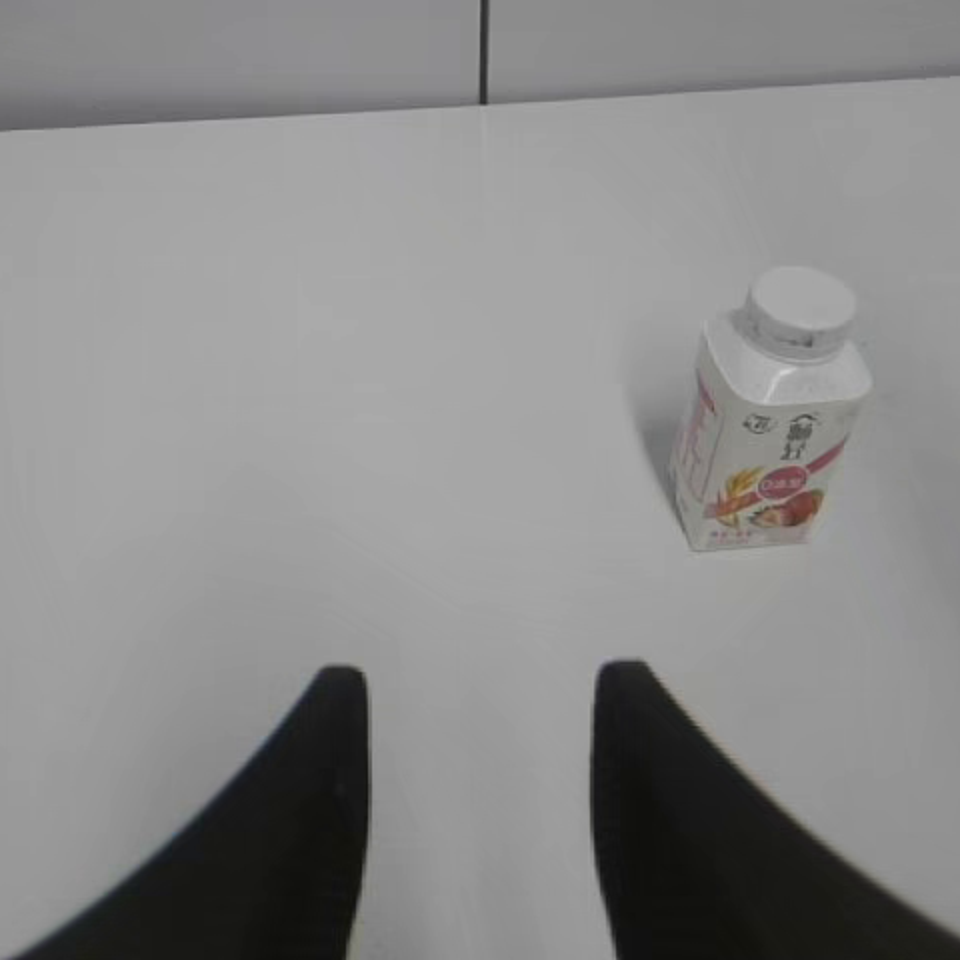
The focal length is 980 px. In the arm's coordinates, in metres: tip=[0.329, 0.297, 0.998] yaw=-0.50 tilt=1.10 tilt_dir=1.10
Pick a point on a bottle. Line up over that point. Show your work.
Bottle: at (765, 443)
Spot straight below the gripper: below the image
Error right in the image ≈ 0.102 m
Error up in the image ≈ 0.193 m
Image right, in the arm's axes = (cos(yaw), sin(yaw)) = (cos(-0.50), sin(-0.50)) = (0.878, -0.479)
Image up, in the arm's axes = (-sin(yaw), cos(yaw)) = (0.479, 0.878)
Move = error right · image right + error up · image up = 0.102 · (0.878, -0.479) + 0.193 · (0.479, 0.878) = (0.182, 0.121) m
New position = tip + move = (0.329, 0.297) + (0.182, 0.121) = (0.511, 0.418) m
Length of the move = √(0.182² + 0.121²) = 0.219 m
Lined up already (within 0.02 m)? 0.219 ≥ 0.02, so no
